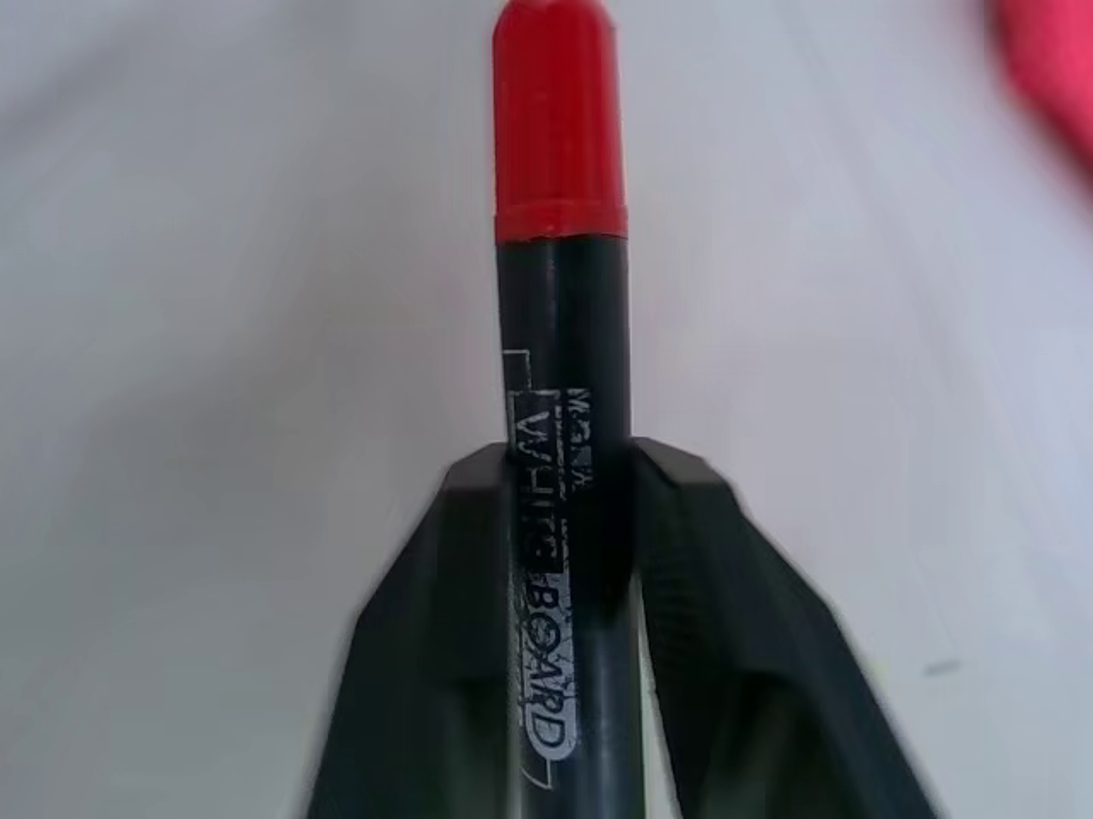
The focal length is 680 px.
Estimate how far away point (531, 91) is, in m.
0.084
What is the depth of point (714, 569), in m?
0.066
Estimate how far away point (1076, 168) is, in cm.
27.8
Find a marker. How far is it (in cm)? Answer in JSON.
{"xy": [559, 226], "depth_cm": 8.5}
